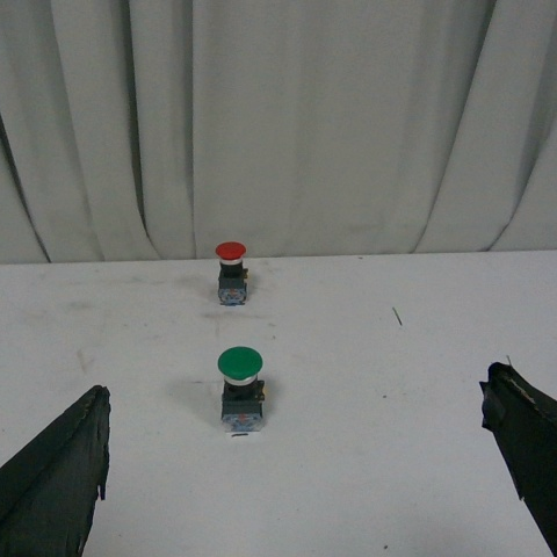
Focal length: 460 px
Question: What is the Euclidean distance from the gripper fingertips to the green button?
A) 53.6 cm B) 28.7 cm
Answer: B

